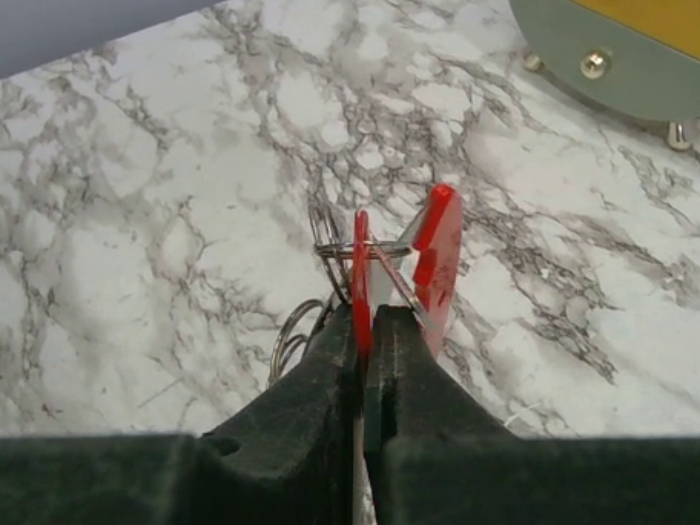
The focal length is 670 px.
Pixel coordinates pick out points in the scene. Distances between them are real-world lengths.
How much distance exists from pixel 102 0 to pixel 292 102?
25.2cm

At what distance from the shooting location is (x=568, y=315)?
17.32 inches

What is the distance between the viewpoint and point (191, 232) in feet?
1.67

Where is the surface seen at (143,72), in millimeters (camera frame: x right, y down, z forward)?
(-193, -178, 633)

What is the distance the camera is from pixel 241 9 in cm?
69.0

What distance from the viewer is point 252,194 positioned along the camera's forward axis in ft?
1.74

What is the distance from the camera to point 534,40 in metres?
0.55

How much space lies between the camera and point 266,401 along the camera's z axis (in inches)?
3.64

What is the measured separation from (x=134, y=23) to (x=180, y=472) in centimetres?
76.3

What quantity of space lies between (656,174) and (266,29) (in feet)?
1.30

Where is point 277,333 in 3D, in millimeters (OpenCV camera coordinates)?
(-47, 47, 450)

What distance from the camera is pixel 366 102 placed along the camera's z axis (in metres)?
0.59

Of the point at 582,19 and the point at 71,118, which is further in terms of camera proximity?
the point at 71,118

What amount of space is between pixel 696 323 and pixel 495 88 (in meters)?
0.27

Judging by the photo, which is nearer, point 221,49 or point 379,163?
point 379,163

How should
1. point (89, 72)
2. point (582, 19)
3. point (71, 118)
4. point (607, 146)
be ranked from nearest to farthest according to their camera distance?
1. point (582, 19)
2. point (607, 146)
3. point (71, 118)
4. point (89, 72)

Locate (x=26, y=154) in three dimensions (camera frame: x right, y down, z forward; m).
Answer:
(-0.270, -0.091, 0.576)

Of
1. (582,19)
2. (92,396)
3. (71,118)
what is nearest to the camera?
(92,396)

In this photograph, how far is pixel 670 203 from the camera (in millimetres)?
492

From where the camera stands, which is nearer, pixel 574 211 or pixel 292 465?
pixel 292 465

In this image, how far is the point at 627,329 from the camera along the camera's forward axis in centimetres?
43.0

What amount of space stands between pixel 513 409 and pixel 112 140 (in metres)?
0.40

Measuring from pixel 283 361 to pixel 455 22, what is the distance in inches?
15.84
